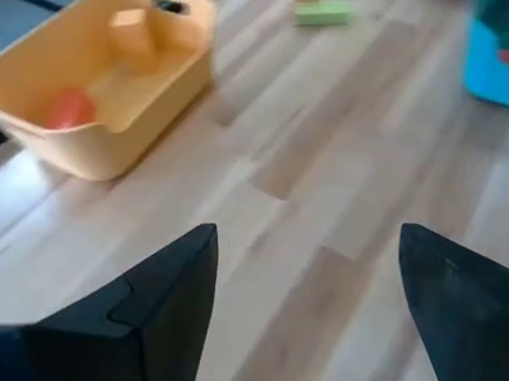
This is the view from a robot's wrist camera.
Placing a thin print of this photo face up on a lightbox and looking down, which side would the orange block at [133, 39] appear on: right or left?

Left.

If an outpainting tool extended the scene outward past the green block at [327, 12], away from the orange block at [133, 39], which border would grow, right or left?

Right.

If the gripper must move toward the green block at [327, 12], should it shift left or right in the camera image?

Right.

